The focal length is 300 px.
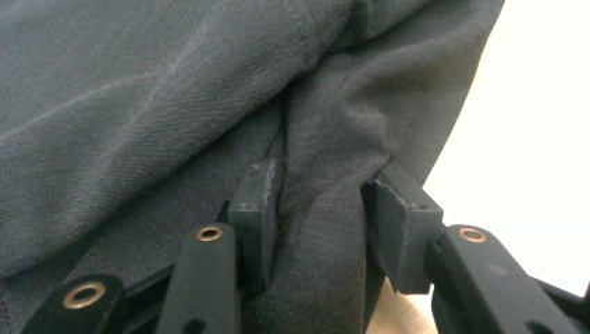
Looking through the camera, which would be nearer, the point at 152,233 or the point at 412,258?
the point at 412,258

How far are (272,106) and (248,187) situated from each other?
0.046 m

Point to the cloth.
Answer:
(173, 89)

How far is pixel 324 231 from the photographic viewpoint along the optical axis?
0.284 feet

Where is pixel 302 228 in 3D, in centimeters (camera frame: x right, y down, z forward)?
(0.2, 1.8, 8.8)

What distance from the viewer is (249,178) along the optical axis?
3.37 inches

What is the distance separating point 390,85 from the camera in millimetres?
112

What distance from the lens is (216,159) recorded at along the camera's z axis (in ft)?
0.341

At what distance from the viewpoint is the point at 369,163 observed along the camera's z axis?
0.096m

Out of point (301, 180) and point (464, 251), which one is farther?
point (301, 180)

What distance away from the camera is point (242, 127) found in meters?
0.111

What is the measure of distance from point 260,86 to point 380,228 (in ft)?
0.189

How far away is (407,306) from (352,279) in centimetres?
2.6

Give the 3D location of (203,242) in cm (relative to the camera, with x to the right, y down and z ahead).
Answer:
(-2.0, 1.7, 6.6)

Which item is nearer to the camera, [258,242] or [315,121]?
[258,242]

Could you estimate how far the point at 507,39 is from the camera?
0.524ft

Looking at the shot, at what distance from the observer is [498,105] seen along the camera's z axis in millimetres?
144

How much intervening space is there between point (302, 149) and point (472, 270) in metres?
0.058
